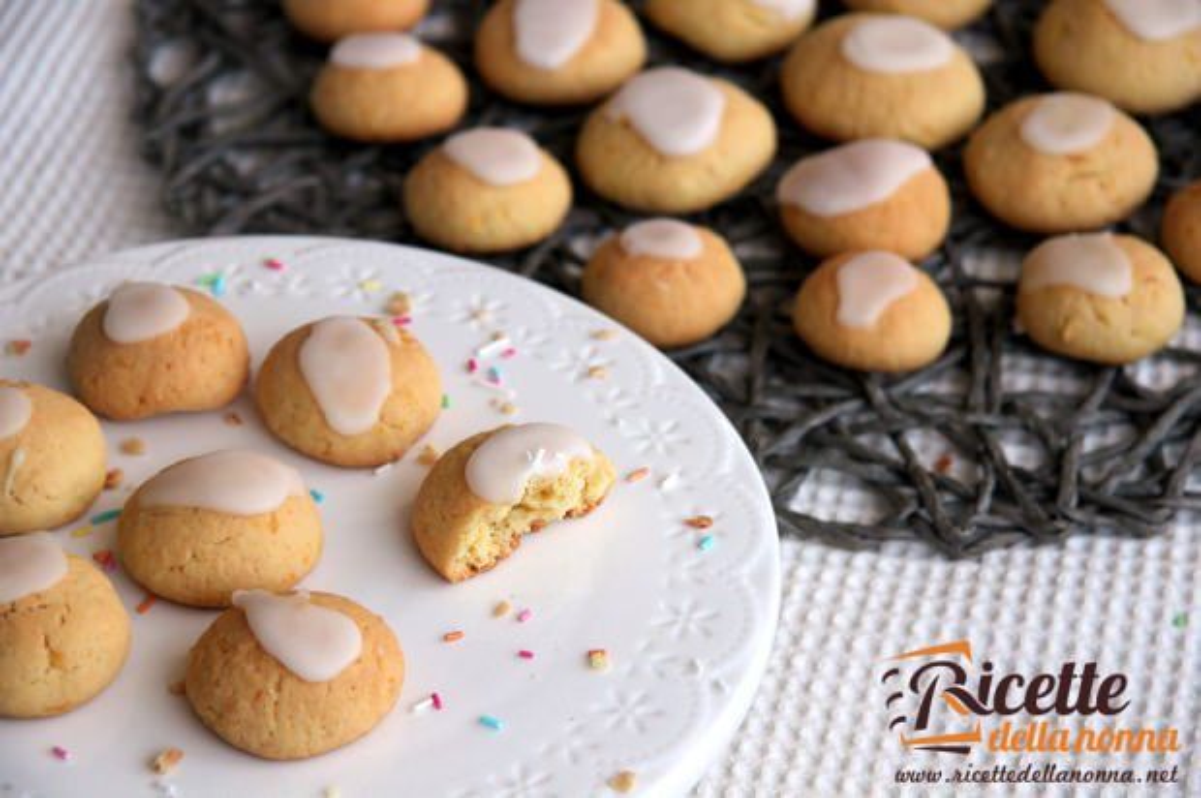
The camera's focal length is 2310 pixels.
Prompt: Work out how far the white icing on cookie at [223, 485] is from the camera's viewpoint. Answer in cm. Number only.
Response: 47.3

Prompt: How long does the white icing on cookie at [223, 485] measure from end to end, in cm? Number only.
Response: 3.4

